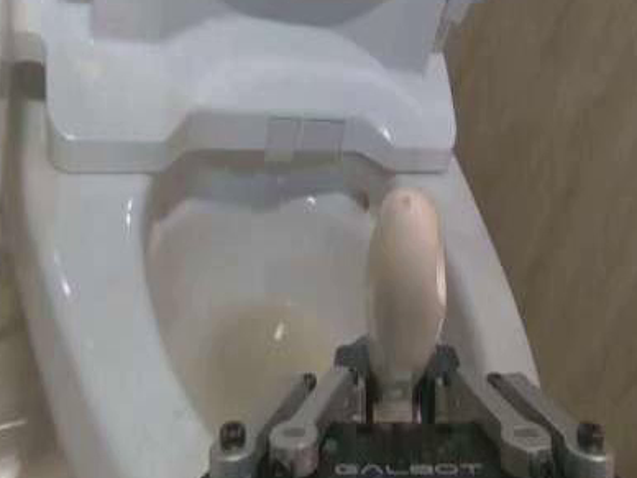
What's the distance to the spot at pixel (18, 184) from the camera position? Reply in plain English. Estimated at 41.3 cm.
Estimate the distance from the camera to the spot at pixel (573, 347). Reply in plain English. 79.5 cm from the camera.
Depth reading at the spot at pixel (585, 239)? Reply in plain English. Somewhere near 75.1 cm.
The spot at pixel (578, 454) is it farther from camera than the spot at pixel (153, 68)? No.
Guess how far the spot at pixel (274, 36) is from the lens. Reply in plain English. The depth is 49.6 cm.
Distance of the spot at pixel (319, 35) from camera < 79 cm? Yes.
The spot at pixel (319, 35) to the spot at pixel (18, 184), how far? Reply in plain English. Around 27.0 cm.
Using depth, how far is the spot at pixel (578, 454) from the spot at pixel (573, 347)? Reply in plain English. That's roughly 75.2 cm.
